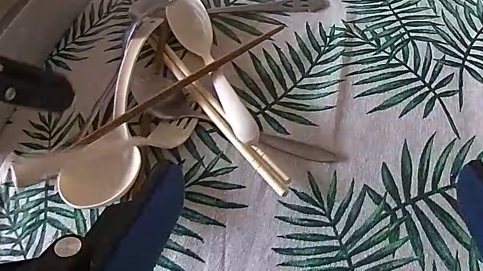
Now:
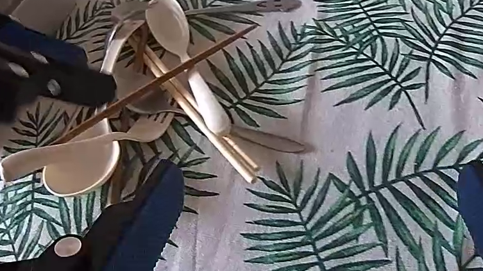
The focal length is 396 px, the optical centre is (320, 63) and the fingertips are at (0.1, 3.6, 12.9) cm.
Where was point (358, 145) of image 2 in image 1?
[393, 154]
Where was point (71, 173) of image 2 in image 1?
[88, 181]
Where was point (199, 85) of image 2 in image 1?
[224, 89]
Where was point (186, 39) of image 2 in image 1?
[209, 39]
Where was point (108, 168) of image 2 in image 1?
[129, 177]
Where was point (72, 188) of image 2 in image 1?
[89, 198]
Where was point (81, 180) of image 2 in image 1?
[99, 190]
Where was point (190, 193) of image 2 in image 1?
[216, 205]
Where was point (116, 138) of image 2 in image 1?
[136, 143]
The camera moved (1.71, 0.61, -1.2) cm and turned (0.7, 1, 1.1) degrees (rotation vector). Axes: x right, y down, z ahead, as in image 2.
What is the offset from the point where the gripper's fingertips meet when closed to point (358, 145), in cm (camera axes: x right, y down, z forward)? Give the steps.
In image 1: (393, 154)
Lens distortion: small
Without the rotation = (393, 154) rotated by (-0.7, -1, -1.1) degrees = (388, 157)
Shift in x = 388 − 358 = 30 px
Pixels from centre = 388 − 320 = 68 px
Depth = (focal length × move right − pixels from centre × move ahead) ÷ shift = (396 × 1.71 − 68 × (-1.2)) ÷ 30 = (677.16 − (-81.6)) ÷ 30 = 758.76 ÷ 30 = 25.3 cm
Right of the camera = (x − centre x) × depth ÷ focal length = (358 − 320) × 25.3 ÷ 396 = 2.4 cm
Down from the camera = (y − centre y) × depth ÷ focal length = (145 − 63) × 25.3 ÷ 396 = 5.2 cm
From the fingertips = (right, down, depth) − fingertips = (2.4, 5.2, 25.3) − (0.1, 3.6, 12.9) = (2.3, 1.6, 12.4) cm
Between the fingers? no
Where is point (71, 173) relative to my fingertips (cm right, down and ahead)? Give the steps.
In image 1: (88, 181)
Lens distortion: noticeable, but triangulation still works here
Without the rotation = (88, 181) rotated by (-0.7, -1, -1.1) degrees = (80, 192)
Shift in y = 192 − 173 = 19 px
Pixels from centre = 192 − 63 = 129 px
Depth = (focal length × move down − pixels from centre × move ahead) ÷ shift = (396 × 0.61 − 129 × (-1.2)) ÷ 19 = (241.56 − (-154.8)) ÷ 19 = 396.36 ÷ 19 = 20.9 cm
Right of the camera ≈ -15.8 cm
Down from the camera ≈ 7.0 cm
From the fingertips = (right, down, depth) − fingertips = (-15.8, 7.0, 20.9) − (0.1, 3.6, 12.9) = (-15.9, 3.4, 8.0) cm
Between the fingers? no
